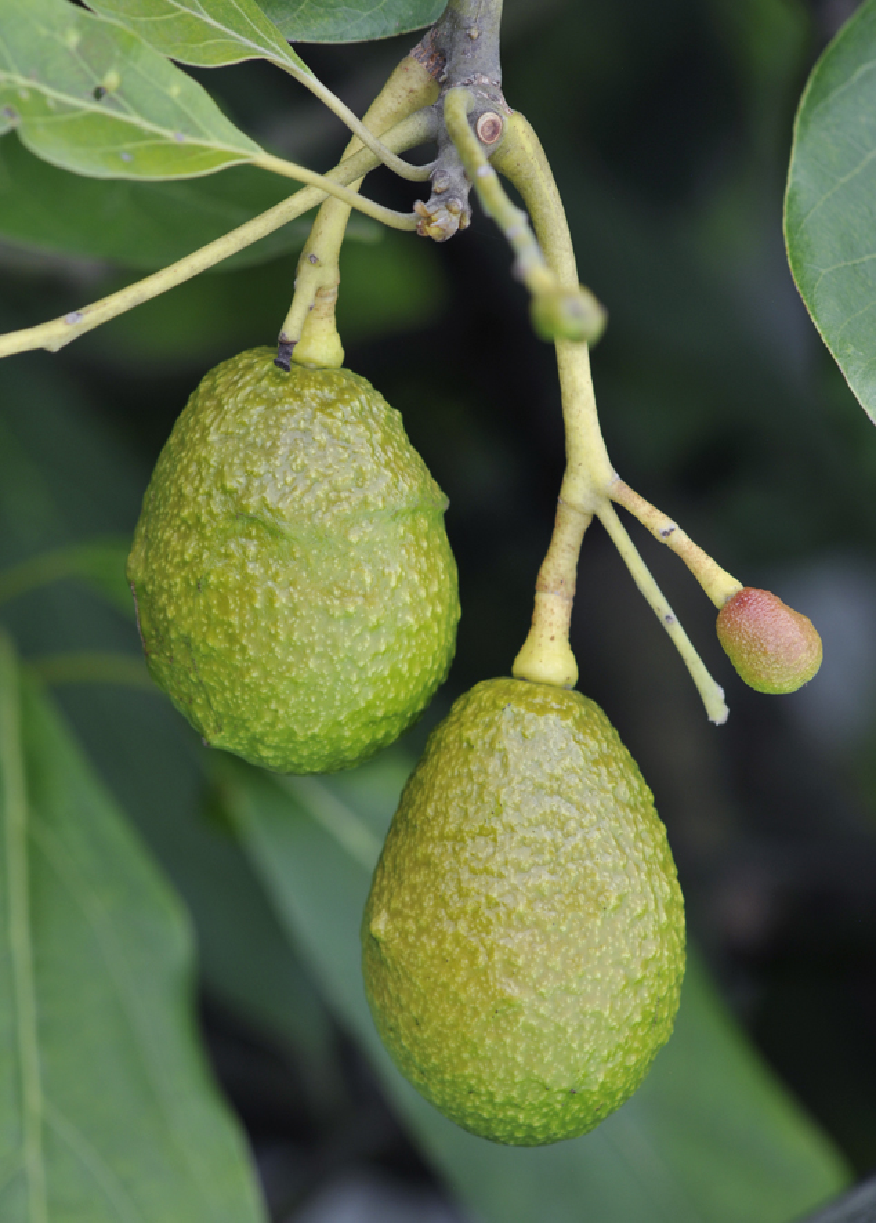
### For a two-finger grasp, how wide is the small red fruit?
16 mm

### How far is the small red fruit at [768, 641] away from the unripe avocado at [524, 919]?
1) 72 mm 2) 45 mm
1)

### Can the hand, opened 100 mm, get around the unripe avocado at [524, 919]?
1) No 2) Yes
2)

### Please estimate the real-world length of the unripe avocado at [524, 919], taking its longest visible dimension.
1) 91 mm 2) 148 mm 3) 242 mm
1)

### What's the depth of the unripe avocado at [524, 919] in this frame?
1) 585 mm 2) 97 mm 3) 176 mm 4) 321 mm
4)

